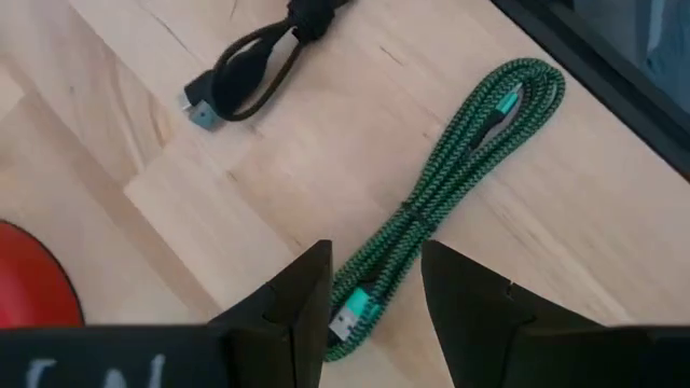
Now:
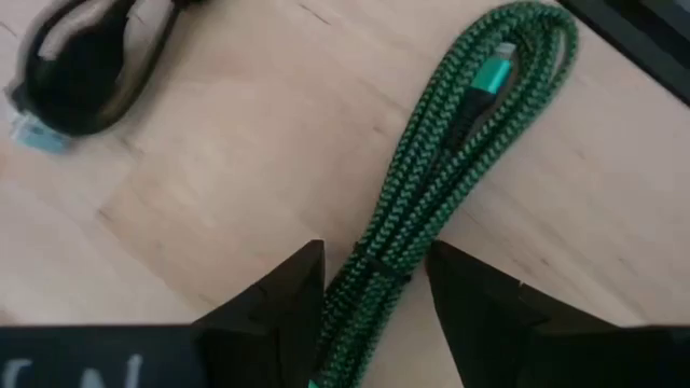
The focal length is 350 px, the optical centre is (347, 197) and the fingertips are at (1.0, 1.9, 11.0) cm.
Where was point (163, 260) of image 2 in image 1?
[270, 210]
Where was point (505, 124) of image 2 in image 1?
[511, 136]
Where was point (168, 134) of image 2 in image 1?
[283, 126]
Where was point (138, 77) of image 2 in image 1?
[271, 86]
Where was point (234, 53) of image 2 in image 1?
[335, 77]
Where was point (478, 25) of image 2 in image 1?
[497, 71]
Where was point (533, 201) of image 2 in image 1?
[526, 191]
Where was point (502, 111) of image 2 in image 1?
[511, 128]
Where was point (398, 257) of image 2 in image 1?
[431, 213]
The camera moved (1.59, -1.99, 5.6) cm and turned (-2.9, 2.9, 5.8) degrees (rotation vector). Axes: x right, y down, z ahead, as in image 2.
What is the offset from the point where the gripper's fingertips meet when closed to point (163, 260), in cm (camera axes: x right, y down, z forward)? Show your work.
Same point in image 1: (270, 210)
Lens distortion: small
With the camera's turn undone = (270, 210) rotated by (2.9, -2.9, -5.8) degrees = (252, 201)
Shift in x = 252 - 163 = 89 px
Pixels from centre = 252 - 347 = -95 px
Depth = (focal length * move right - pixels from centre * move ahead) / shift = (350 * 1.59 - (-95) * 5.6) / 89 = (556.5 - (-532)) / 89 = 1088.5 / 89 = 12.2 cm
Right of the camera = (x - centre x) * depth / focal length = (163 - 347) * 12.2 / 350 = -6.4 cm
Down from the camera = (y - centre y) * depth / focal length = (260 - 197) * 12.2 / 350 = 2.2 cm
From the fingertips = (right, down, depth) - fingertips = (-6.4, 2.2, 12.2) - (1.0, 1.9, 11.0) = (-7.4, 0.3, 1.2) cm
Would closing now pinch that exact spot? no
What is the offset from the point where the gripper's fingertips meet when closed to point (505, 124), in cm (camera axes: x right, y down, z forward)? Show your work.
Same point in image 1: (511, 136)
Lens distortion: small
With the camera's turn undone = (511, 136) rotated by (2.9, -2.9, -5.8) degrees = (484, 104)
Shift in x = 484 - 505 = -21 px
Pixels from centre = 484 - 347 = 137 px
Depth = (focal length * move right - pixels from centre * move ahead) / shift = (350 * 1.59 - 137 * 5.6) / (-21) = (556.5 - 767.2) / (-21) = -210.7 / (-21) = 10.0 cm
Right of the camera = (x - centre x) * depth / focal length = (505 - 347) * 10.0 / 350 = 4.5 cm
Down from the camera = (y - centre y) * depth / focal length = (124 - 197) * 10.0 / 350 = -2.1 cm
From the fingertips = (right, down, depth) - fingertips = (4.5, -2.1, 10.0) - (1.0, 1.9, 11.0) = (3.5, -4.0, -1.0) cm
Would closing now pinch that exact spot? no
